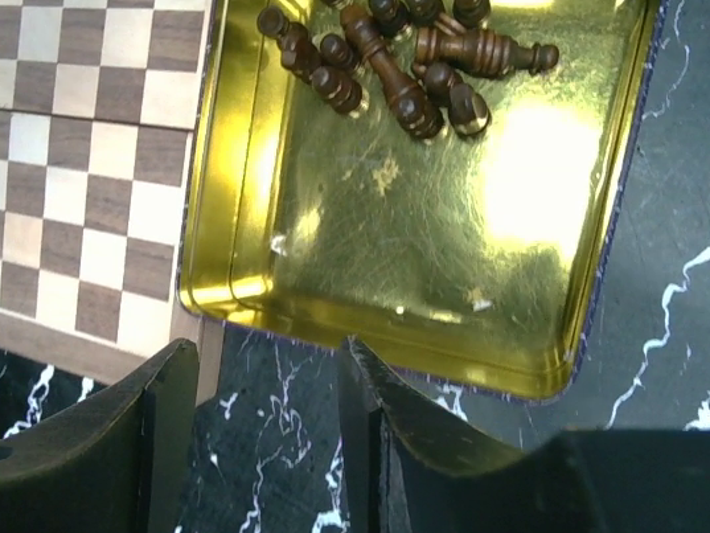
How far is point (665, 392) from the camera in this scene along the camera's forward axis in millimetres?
252

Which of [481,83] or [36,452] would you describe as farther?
[481,83]

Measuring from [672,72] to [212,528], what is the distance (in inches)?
12.63

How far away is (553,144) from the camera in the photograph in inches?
10.04

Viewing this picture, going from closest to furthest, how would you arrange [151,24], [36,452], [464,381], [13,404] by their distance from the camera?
1. [36,452]
2. [464,381]
3. [151,24]
4. [13,404]

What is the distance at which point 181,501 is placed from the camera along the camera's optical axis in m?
0.327

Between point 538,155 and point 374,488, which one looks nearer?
point 374,488

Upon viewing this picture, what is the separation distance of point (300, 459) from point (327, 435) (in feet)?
0.070

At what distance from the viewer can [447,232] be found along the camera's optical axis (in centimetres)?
26.9

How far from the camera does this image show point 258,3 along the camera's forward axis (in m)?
0.262

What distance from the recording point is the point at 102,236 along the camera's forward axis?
0.302 metres

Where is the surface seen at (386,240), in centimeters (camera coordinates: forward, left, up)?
(27.8, -1.4, 1.2)

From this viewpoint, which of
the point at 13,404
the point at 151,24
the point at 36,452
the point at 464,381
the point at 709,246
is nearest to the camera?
the point at 36,452

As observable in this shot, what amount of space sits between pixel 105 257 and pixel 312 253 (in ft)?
0.380

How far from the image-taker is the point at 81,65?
0.300 m

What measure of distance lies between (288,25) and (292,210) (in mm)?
86

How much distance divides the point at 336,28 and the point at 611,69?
122 millimetres

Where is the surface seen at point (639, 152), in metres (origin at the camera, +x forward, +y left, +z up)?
(0.251, -0.116, 0.047)

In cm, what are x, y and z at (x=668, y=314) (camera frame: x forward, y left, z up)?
(25.1, -12.9, -2.0)

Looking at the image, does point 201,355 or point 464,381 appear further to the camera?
point 201,355

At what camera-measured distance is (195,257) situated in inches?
10.17

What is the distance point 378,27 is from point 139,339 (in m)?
0.197

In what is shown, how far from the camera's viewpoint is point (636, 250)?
0.830ft
